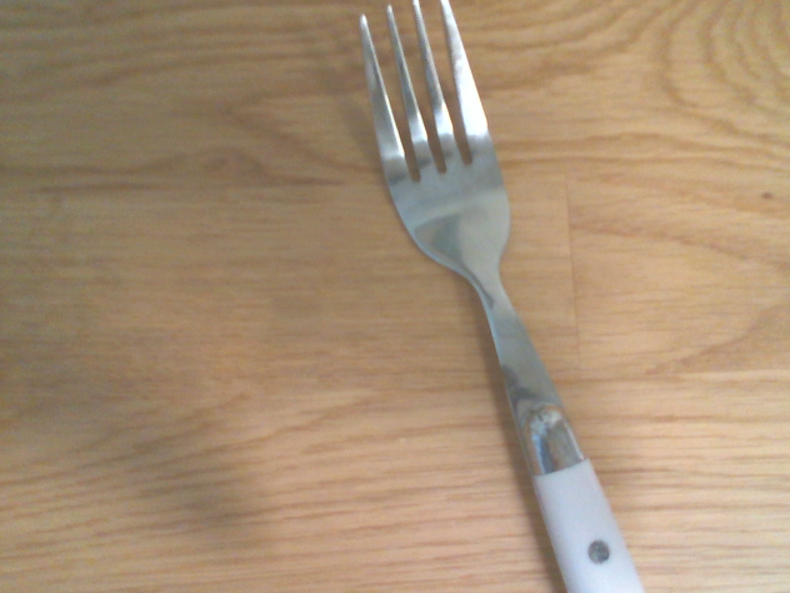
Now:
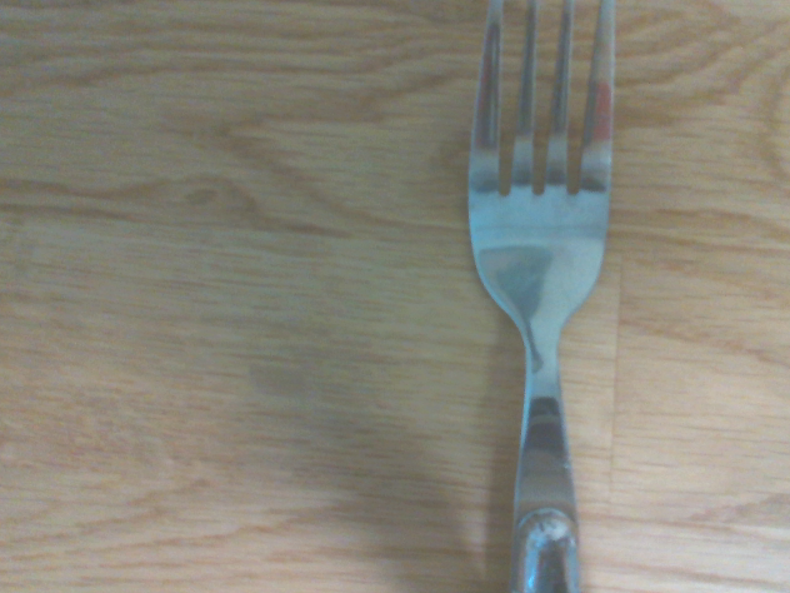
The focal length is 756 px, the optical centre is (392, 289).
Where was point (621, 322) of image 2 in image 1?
[571, 226]
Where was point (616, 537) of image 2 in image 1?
[591, 398]
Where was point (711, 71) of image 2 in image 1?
[609, 28]
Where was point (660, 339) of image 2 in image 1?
[602, 236]
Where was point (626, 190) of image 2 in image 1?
[558, 124]
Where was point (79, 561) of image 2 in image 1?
[140, 479]
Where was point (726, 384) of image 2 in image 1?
[659, 265]
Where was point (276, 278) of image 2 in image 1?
[285, 222]
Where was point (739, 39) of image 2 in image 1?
[626, 2]
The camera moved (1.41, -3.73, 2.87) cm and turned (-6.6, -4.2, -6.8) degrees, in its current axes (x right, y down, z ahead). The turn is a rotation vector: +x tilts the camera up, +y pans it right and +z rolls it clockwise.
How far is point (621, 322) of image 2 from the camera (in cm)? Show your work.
Same point in image 1: (571, 226)
Lens distortion: small
With the camera's turn undone = (571, 226) rotated by (6.6, 4.2, 6.8) degrees = (646, 161)
Parallax in y = 161 - 322 = -161 px
Pixels from centre = 161 - 289 = -128 px
Depth = (focal length * move down - pixels from centre * move ahead) / parallax = (756 * (-3.73) - (-128) * 2.87) / (-161) = (-2819.88 - (-367.36)) / (-161) = -2452.52 / (-161) = 15.2 cm
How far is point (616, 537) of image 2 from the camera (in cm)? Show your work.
Same point in image 1: (591, 398)
Lens distortion: small
With the camera's turn undone = (591, 398) rotated by (6.6, 4.2, 6.8) degrees = (639, 338)
Parallax in y = 338 - 537 = -199 px
Pixels from centre = 338 - 289 = 49 px
Depth = (focal length * move down - pixels from centre * move ahead) / parallax = (756 * (-3.73) - 49 * 2.87) / (-199) = (-2819.88 - 140.63) / (-199) = -2960.51 / (-199) = 14.9 cm
